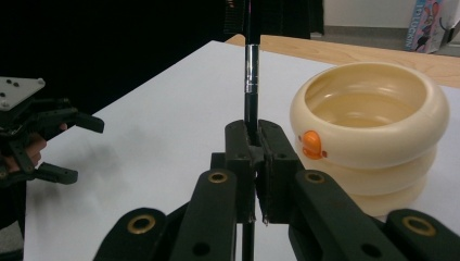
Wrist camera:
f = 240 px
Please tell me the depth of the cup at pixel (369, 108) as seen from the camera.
About 209 millimeters.
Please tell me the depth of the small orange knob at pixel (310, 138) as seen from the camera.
About 163 millimeters.
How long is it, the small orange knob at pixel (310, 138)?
About 21 millimeters.
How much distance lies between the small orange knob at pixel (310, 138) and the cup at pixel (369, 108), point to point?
About 86 millimeters.
